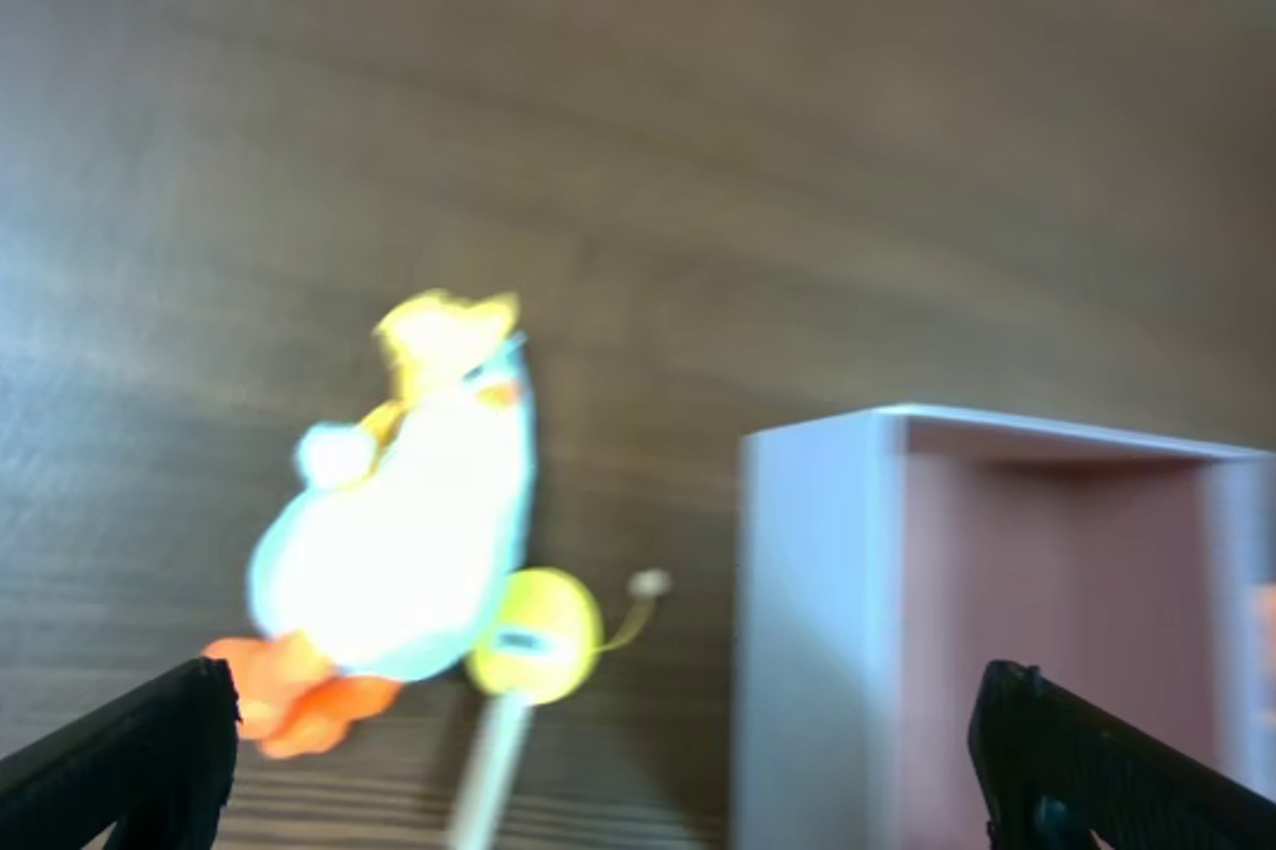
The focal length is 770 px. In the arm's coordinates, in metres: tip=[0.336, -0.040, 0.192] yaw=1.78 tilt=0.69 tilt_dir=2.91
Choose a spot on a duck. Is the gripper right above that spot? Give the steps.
Duck: at (388, 553)
Spot straight below the gripper: (448, 610)
Error right in the image: about -0.018 m
Error up in the image: about 0.016 m
Image right, in the arm's axes = (cos(yaw), sin(yaw)) = (cos(1.78), sin(1.78)) = (-0.208, 0.978)
Image up, in the arm's axes = (-sin(yaw), cos(yaw)) = (-0.978, -0.208)
Move = error right * image right + error up * image up = -0.018 * (-0.208, 0.978) + 0.016 * (-0.978, -0.208) = (-0.012, -0.021) m
Target = tip + move = (0.336, -0.040) + (-0.012, -0.021) = (0.324, -0.061) m
Distance to move = sqrt((-0.012)^2 + (-0.021)^2) = 0.024 m
Lined up (within 0.02 m)? 0.024 >= 0.02, so no
